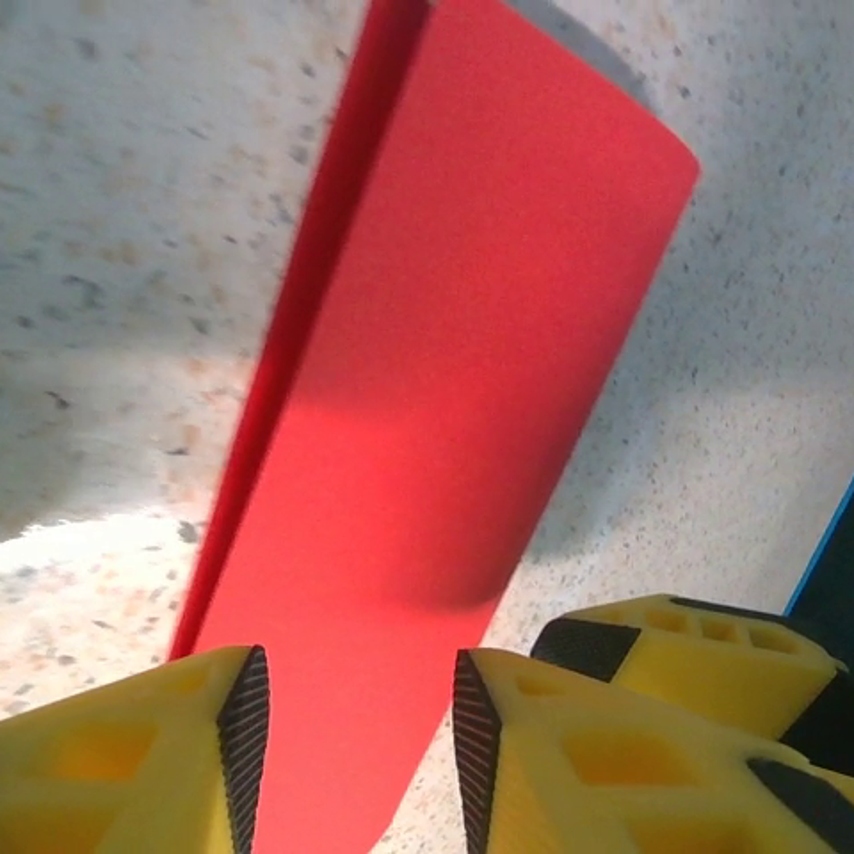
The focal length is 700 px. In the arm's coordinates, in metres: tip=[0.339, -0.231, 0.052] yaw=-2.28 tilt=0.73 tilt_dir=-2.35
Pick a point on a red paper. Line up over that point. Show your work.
Red paper: at (435, 365)
Going straight down, the gripper lands at: (201, 534)
Gap right in the image ≈ 0.056 m
Gap up in the image ≈ 0.016 m
Image right, in the arm's axes = (cos(yaw), sin(yaw)) = (cos(-2.28), sin(-2.28)) = (-0.651, -0.759)
Image up, in the arm's axes = (-sin(yaw), cos(yaw)) = (0.759, -0.651)
Move = gap right × image right + gap up × image up = 0.056 × (-0.651, -0.759) + 0.016 × (0.759, -0.651) = (-0.024, -0.053) m
Target = tip + move = (0.339, -0.231) + (-0.024, -0.053) = (0.315, -0.284) m
Distance to move = √((-0.024)² + (-0.053)²) = 0.058 m
Already lined up (within 0.02 m)? 0.058 ≥ 0.02, so no
